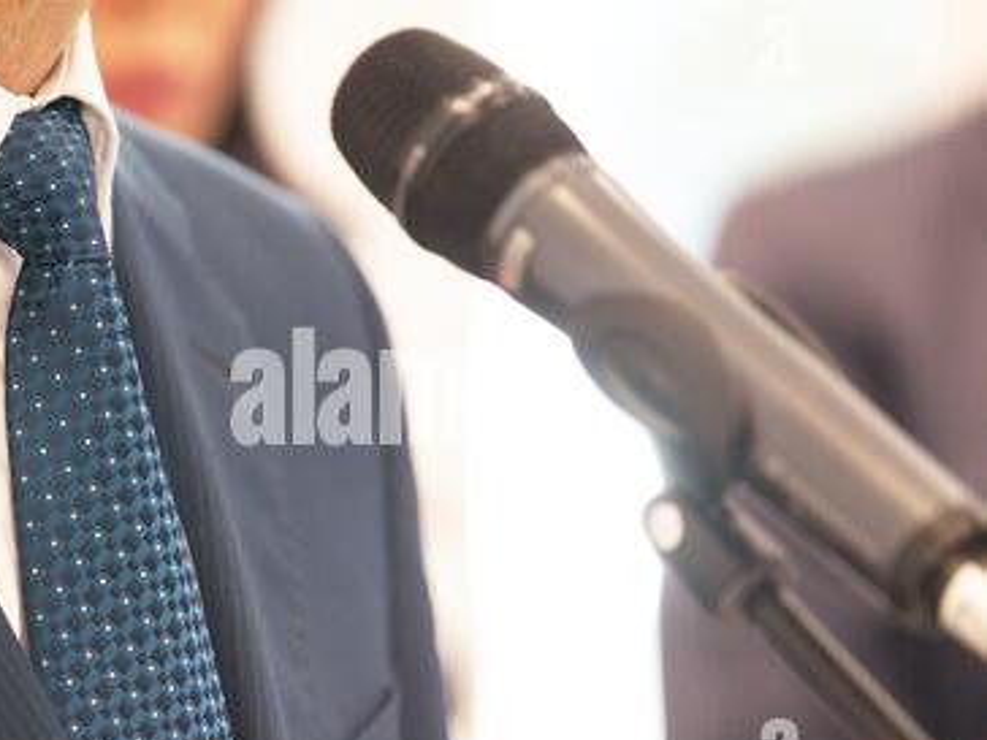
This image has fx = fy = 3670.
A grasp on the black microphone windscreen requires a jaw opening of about 4.7cm.
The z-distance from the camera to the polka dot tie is 113.3cm.
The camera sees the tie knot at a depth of 115.5cm.
